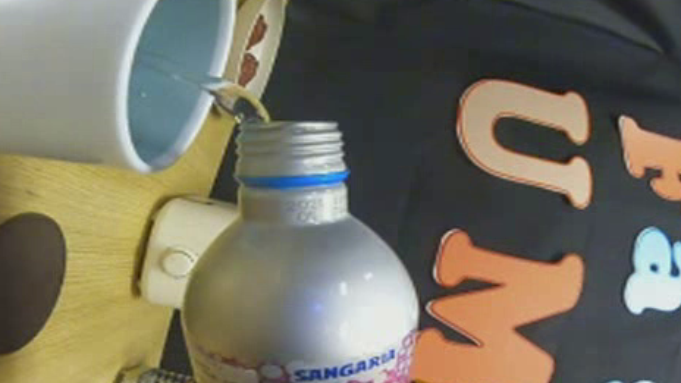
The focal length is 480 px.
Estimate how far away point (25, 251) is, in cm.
22.3
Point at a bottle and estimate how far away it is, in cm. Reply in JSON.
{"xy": [303, 294], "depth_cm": 10.4}
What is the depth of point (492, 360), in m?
0.77
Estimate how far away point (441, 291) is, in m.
0.79
